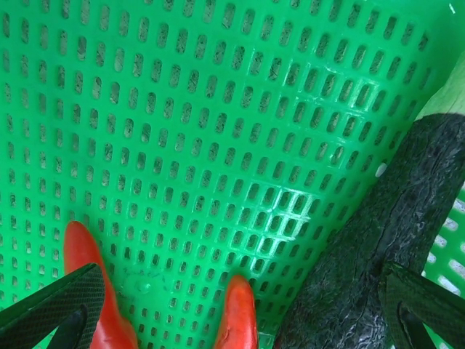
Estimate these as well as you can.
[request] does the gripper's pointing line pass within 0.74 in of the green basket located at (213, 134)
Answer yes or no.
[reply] No.
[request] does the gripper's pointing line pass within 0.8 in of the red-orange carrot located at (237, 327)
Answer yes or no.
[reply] No.
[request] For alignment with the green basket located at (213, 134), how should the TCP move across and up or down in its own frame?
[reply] Left: 1.1 cm / up: 3.8 cm.
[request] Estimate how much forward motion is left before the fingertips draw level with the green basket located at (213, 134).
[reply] 3.6 cm.
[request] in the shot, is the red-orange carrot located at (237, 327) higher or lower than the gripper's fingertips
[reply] Lower.
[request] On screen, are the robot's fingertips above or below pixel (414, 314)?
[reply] Above.
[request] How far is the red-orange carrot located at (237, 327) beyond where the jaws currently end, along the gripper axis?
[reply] 1.4 cm.
